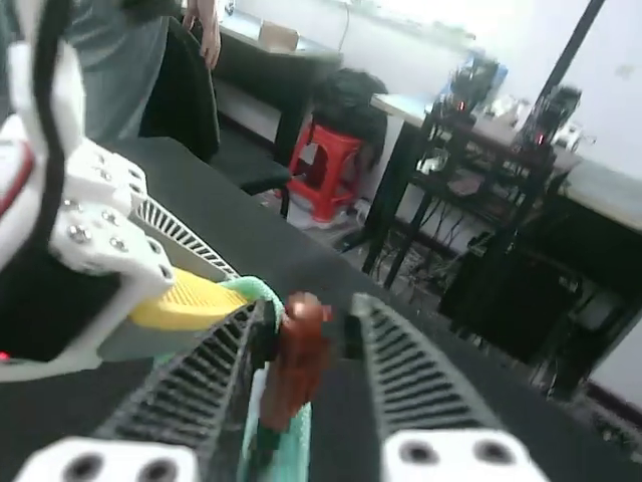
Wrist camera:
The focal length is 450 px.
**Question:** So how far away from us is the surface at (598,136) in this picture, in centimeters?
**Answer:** 144.6 cm

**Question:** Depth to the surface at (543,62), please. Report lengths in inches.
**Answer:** 59.9 in

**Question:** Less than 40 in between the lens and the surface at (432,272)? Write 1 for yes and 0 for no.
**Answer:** 0

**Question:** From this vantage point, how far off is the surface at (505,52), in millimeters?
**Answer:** 1585 mm

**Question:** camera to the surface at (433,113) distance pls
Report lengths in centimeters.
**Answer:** 121.5 cm

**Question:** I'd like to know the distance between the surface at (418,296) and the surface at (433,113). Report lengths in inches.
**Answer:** 35.3 in

